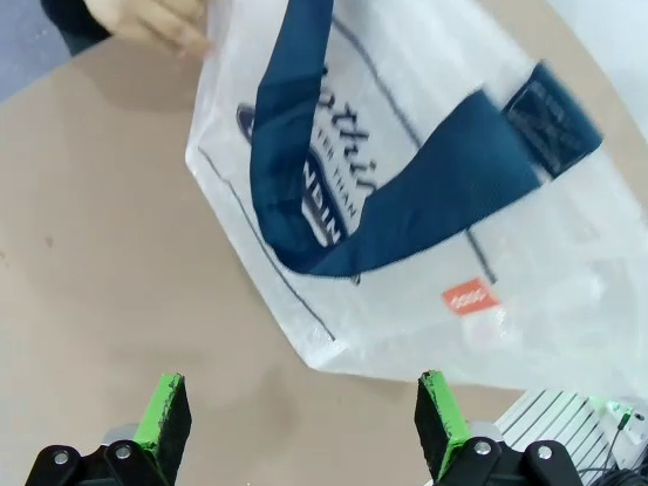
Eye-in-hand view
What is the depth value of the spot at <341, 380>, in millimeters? 385 mm
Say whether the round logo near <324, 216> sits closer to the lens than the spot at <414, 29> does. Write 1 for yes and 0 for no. 0
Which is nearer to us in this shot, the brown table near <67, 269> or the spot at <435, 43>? the spot at <435, 43>
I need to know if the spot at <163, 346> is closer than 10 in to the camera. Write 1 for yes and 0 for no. 0
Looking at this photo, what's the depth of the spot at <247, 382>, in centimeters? 36.9 cm
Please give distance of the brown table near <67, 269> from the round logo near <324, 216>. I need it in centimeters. 26.2 cm
